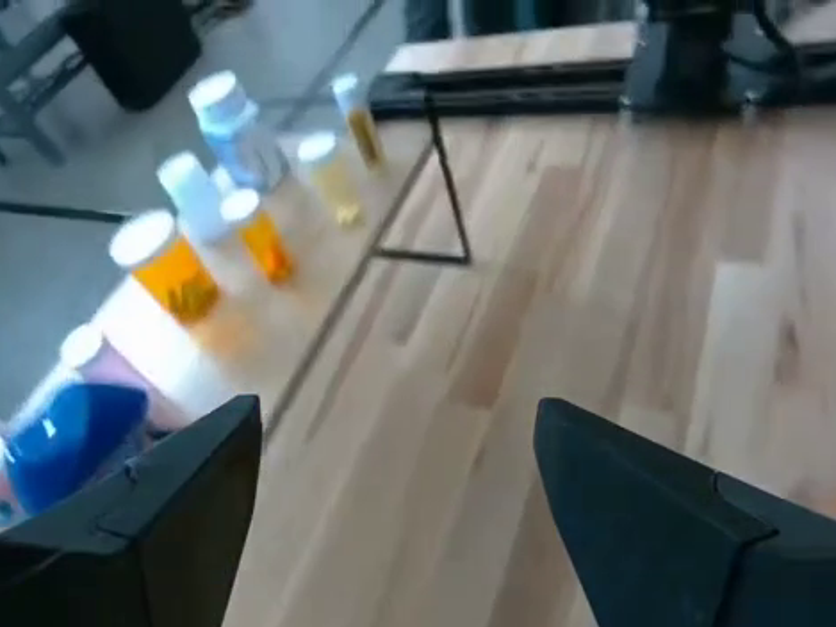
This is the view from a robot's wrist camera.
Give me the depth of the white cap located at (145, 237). 14.3 inches
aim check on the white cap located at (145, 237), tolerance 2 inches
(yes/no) no
